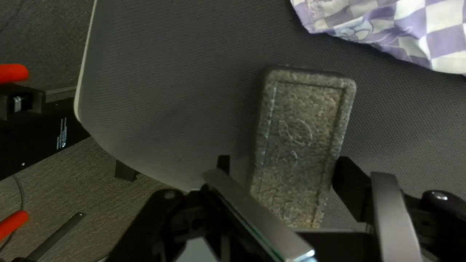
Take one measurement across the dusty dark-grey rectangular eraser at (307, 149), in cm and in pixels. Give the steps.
True span: about 5.0 cm
Opposite edges: (255, 141), (337, 155)
Span in pixels = sqrt((337 - 255)^2 + (155 - 141)^2) = 83 px
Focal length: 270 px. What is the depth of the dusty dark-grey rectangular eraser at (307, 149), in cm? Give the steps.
Distance from the camera = focal length * true span / span in pixels = 270 * 5.0 / 83 = 16.3 cm
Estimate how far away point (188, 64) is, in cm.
17.5
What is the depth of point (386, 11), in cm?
13.4
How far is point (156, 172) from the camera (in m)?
0.211
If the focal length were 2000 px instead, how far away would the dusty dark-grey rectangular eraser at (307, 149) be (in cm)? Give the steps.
Distance from the camera = focal length * true span / span in pixels = 2000 * 5.0 / 83 = 120.5 cm
